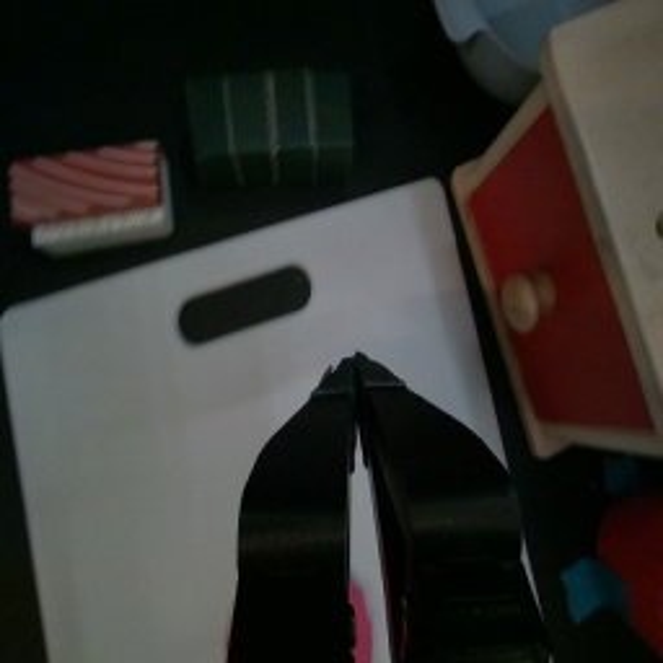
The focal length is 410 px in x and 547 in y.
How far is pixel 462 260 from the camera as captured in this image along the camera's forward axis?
27.6 centimetres

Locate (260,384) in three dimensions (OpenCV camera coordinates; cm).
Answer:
(-4.4, 2.5, 25.2)

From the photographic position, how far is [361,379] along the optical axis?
0.395 feet

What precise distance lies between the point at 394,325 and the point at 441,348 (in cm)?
3.4

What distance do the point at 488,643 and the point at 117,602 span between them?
0.786 feet

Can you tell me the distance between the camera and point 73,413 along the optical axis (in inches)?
9.30

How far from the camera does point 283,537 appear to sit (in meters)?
0.070

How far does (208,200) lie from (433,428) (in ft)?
0.681

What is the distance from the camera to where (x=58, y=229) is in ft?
0.740

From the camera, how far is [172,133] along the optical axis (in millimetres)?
254

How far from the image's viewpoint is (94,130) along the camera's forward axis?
9.76 inches

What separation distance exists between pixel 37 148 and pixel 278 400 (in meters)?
0.185

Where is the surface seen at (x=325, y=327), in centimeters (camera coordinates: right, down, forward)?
(-0.4, -0.2, 25.9)

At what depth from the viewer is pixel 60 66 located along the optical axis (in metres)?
0.248

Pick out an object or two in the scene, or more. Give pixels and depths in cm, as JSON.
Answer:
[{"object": "striped red toy", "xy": [89, 198], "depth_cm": 22.5}]
